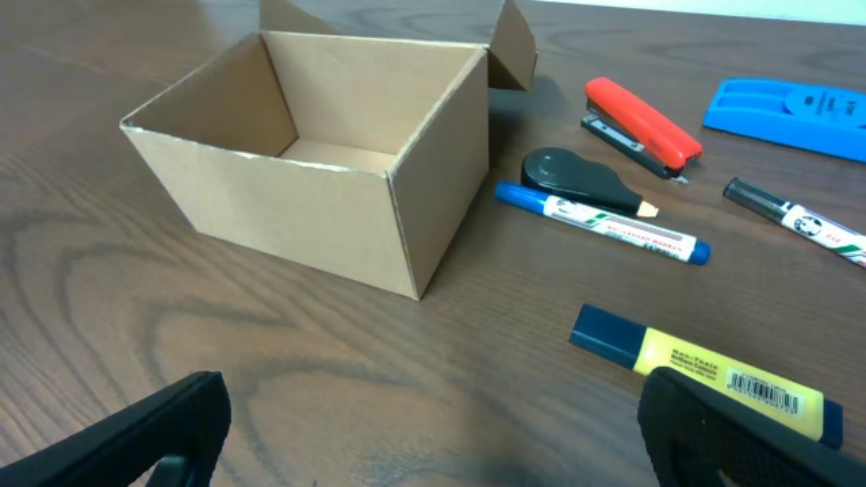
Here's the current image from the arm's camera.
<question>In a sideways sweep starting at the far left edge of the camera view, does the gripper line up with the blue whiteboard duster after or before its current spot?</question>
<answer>after</answer>
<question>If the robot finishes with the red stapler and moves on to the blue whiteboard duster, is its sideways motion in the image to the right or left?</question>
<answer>right</answer>
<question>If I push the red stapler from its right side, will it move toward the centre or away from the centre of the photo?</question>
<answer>toward the centre</answer>
